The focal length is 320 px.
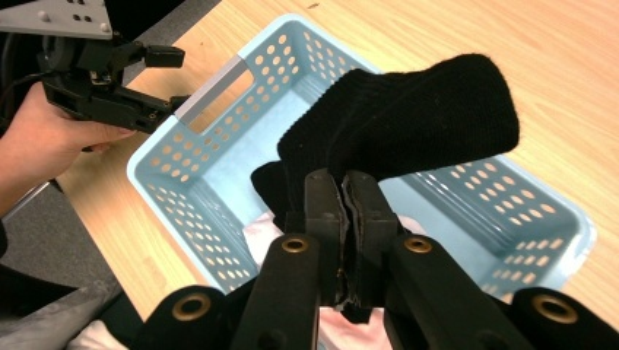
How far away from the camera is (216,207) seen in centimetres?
33.6

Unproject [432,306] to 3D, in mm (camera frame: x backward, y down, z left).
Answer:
(-53, 22, -21)

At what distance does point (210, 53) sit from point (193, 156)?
0.549 ft

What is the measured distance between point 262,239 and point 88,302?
0.330 m

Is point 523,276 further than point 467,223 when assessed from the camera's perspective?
No

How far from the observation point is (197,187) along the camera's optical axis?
345mm

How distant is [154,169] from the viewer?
292 millimetres

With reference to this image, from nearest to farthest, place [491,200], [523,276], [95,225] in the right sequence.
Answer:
1. [523,276]
2. [491,200]
3. [95,225]

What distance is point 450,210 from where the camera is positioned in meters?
0.293

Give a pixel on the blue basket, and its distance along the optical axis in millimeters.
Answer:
(181, 190), 332 millimeters

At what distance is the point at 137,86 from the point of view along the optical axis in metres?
0.415

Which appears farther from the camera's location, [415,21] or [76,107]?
[415,21]

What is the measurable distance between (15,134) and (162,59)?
6.07 inches

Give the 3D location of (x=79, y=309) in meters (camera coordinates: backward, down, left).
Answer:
(-0.424, 0.182, 0.309)

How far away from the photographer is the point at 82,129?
294 millimetres

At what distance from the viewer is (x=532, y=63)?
1.056ft

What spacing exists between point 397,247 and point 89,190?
413 mm

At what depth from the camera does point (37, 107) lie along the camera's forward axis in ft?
0.915
